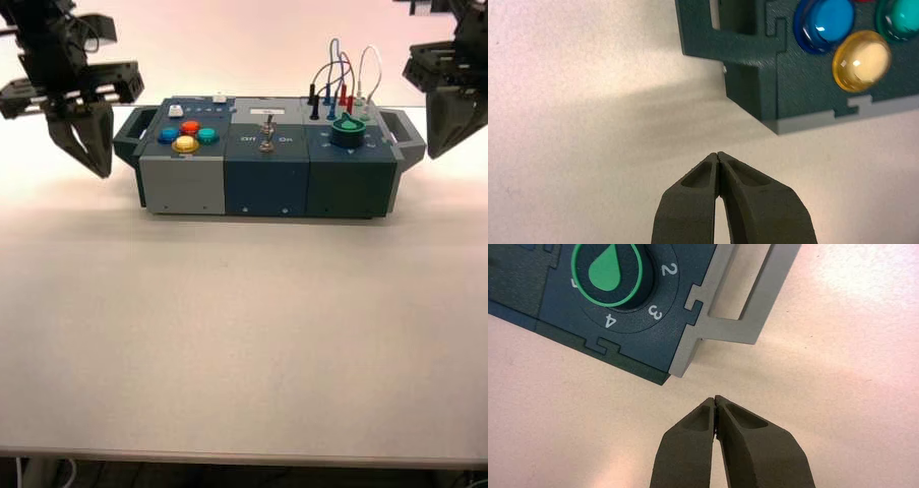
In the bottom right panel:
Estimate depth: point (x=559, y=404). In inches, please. Roughly 10.2 inches
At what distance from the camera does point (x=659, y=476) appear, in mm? Roughly 69 millimetres
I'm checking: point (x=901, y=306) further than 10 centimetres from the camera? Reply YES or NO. YES
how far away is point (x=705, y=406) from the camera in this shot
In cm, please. Roughly 11.8 centimetres
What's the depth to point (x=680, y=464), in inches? Roughly 2.7 inches
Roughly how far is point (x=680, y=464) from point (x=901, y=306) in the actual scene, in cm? Roughly 26.1 centimetres
